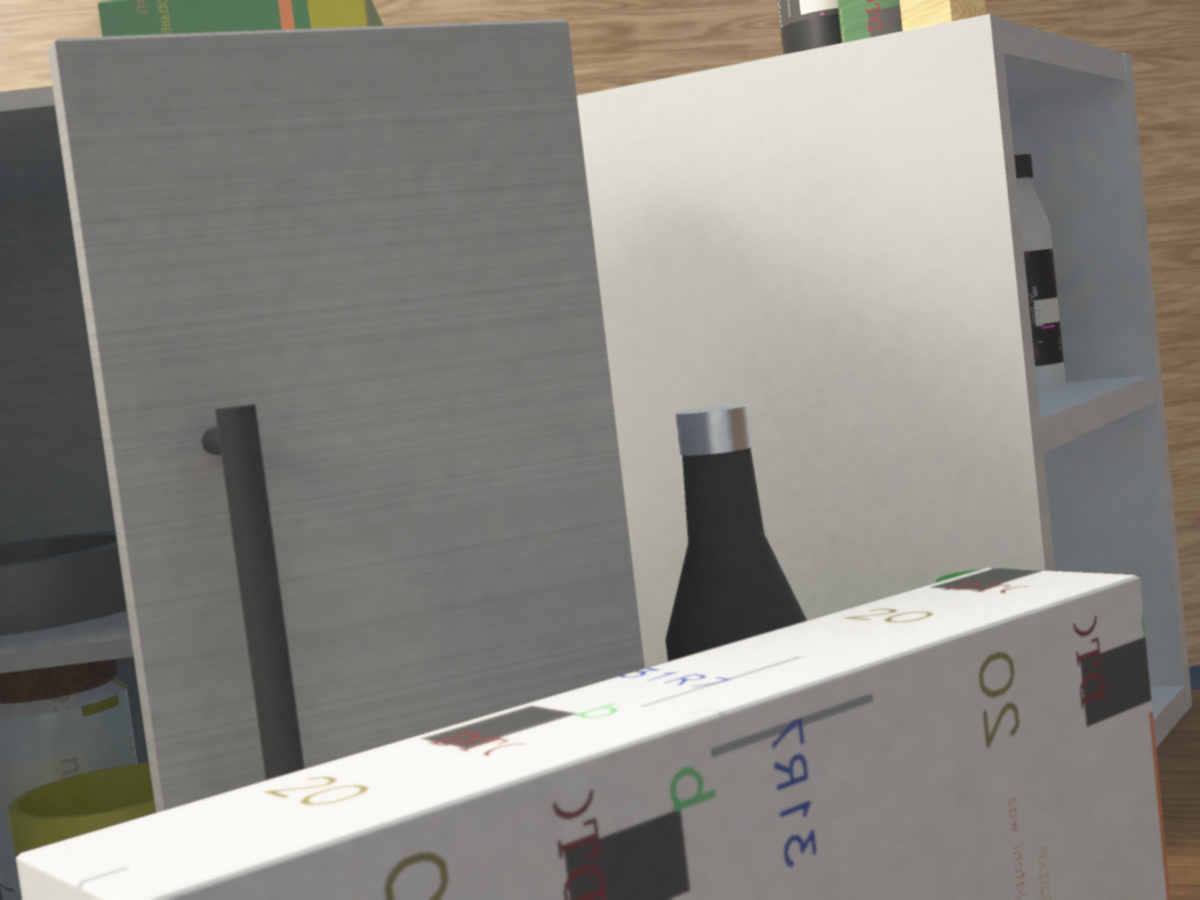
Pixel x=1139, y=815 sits 18.4 in from the camera.
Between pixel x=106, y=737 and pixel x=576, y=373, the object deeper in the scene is pixel x=106, y=737.
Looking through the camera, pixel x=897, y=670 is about 16.0 in away.
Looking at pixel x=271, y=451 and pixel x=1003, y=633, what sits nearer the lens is pixel x=1003, y=633.
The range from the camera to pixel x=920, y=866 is 16.1 in.
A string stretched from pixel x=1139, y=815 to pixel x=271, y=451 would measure 10.5 in.
